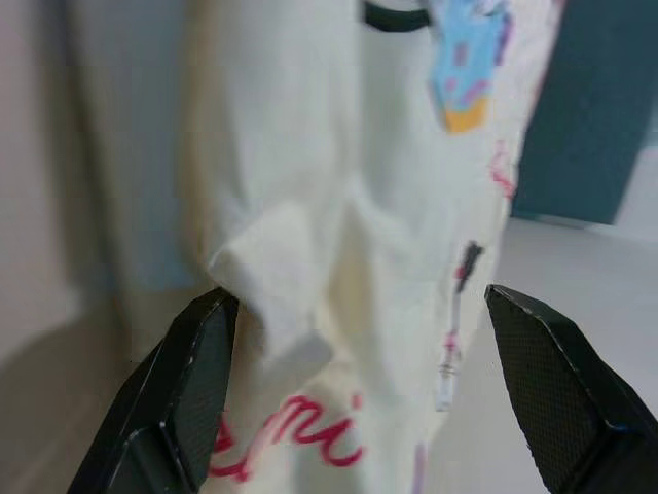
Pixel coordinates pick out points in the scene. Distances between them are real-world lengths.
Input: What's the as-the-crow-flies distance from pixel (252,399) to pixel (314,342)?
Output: 2.2 cm
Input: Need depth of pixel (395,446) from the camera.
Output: 16.7 cm
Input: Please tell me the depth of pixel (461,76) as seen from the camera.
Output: 16.5 cm
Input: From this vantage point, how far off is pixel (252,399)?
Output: 10.5 cm
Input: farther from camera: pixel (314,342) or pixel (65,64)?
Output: pixel (314,342)
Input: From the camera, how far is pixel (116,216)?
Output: 9.2 cm
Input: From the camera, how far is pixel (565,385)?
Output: 7.7 cm
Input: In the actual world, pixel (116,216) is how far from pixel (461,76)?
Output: 13.6 cm
